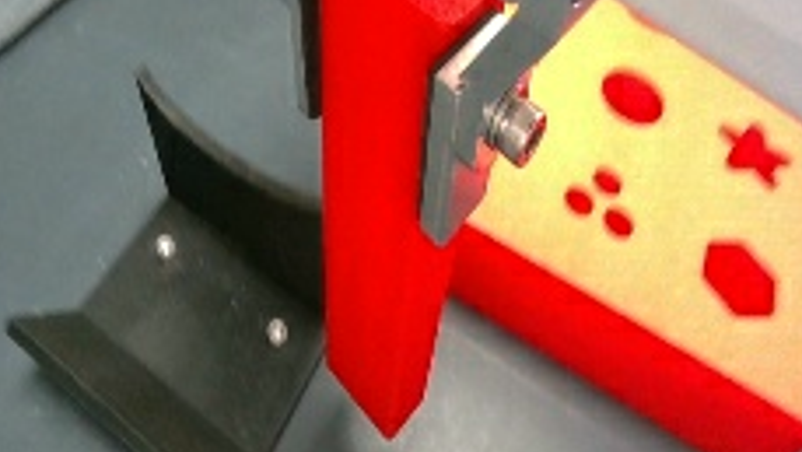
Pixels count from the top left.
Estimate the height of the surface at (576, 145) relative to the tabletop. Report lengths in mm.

50 mm

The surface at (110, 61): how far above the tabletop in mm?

0 mm

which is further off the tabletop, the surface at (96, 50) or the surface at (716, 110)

The surface at (716, 110)

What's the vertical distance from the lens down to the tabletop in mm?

255 mm

